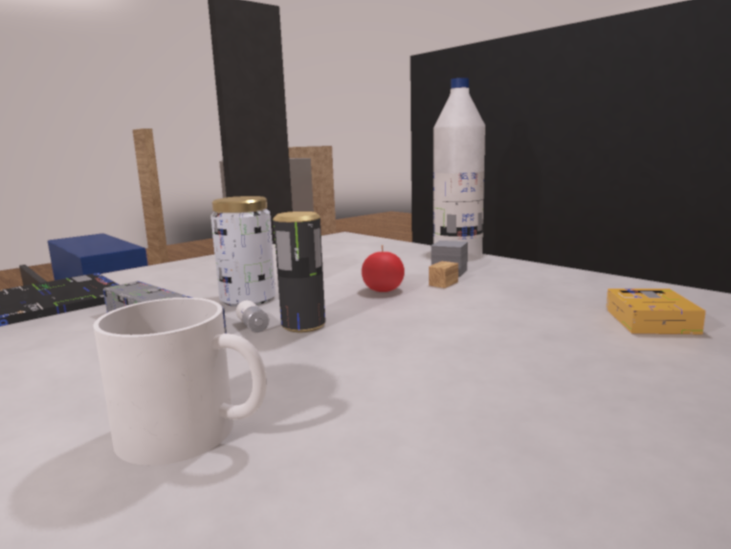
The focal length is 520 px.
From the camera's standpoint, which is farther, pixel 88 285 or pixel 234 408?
pixel 88 285

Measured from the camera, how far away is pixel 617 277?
791mm

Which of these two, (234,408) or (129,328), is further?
(129,328)

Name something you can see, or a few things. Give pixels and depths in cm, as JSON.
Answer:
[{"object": "mug", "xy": [171, 378], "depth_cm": 34.5}, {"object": "block", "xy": [451, 254], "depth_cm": 81.9}, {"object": "jar", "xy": [243, 250], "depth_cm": 68.0}]

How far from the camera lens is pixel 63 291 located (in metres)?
0.764

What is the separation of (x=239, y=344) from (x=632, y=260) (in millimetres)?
906

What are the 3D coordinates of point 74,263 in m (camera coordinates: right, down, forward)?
(-1.369, -0.054, 2.433)

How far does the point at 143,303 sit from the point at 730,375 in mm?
504

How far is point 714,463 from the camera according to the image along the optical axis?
341 mm

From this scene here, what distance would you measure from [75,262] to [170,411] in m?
2.405

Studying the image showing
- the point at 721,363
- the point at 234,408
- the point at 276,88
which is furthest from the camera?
the point at 276,88

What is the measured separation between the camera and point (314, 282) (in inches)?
23.12

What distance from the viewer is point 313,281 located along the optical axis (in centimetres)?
58.6

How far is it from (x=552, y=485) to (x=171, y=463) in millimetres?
252

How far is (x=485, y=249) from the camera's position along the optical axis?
4.197 feet

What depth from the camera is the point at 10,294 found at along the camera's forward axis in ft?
2.484

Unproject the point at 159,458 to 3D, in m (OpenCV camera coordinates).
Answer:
(-0.141, 0.126, 0.355)

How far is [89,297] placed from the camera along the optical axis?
2.392 ft
